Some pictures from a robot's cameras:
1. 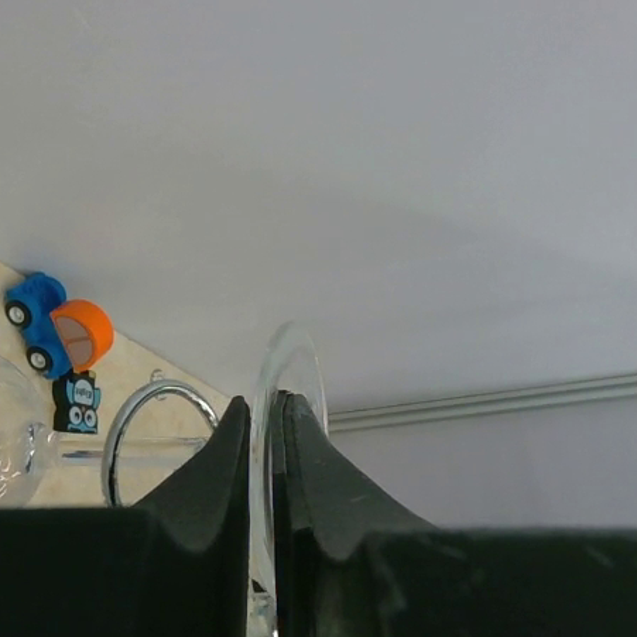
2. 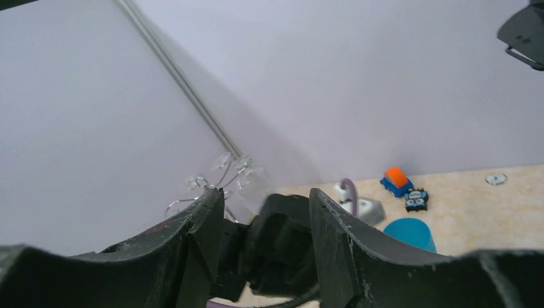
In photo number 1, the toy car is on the left.
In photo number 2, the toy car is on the right.
